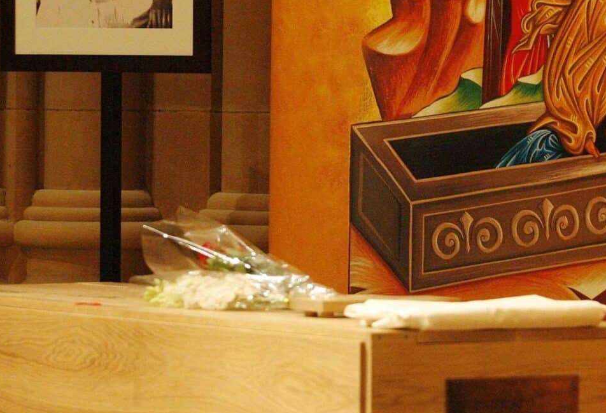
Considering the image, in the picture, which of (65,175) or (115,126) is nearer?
(115,126)

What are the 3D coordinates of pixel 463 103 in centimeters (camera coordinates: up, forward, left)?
(33, 1265, -52)

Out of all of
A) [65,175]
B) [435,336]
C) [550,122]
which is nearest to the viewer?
[435,336]

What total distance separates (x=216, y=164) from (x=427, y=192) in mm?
3054

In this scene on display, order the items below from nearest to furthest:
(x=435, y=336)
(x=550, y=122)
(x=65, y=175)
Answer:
(x=435, y=336) → (x=550, y=122) → (x=65, y=175)

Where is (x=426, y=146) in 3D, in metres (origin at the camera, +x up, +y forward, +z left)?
(0.19, 12.76, -0.40)

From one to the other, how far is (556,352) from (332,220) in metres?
3.56

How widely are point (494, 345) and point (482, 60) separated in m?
3.20

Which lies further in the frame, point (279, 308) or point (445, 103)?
point (445, 103)

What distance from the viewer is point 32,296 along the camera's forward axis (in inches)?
436

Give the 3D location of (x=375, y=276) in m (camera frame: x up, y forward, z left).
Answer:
(-0.23, 12.94, -0.24)

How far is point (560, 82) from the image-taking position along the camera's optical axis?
40.7ft

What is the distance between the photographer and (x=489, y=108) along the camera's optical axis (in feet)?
41.3

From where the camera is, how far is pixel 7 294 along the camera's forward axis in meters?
11.1

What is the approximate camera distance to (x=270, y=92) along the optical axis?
46.9 ft

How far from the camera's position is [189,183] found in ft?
51.5

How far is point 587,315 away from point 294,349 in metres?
0.73

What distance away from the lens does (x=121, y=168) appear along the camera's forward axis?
15097mm

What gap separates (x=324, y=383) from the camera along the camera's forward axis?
9.48 m

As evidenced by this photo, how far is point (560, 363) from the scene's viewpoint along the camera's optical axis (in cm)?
965

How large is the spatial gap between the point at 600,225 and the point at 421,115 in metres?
0.78

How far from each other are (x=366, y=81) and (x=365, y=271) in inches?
24.7

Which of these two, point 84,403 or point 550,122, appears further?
point 550,122
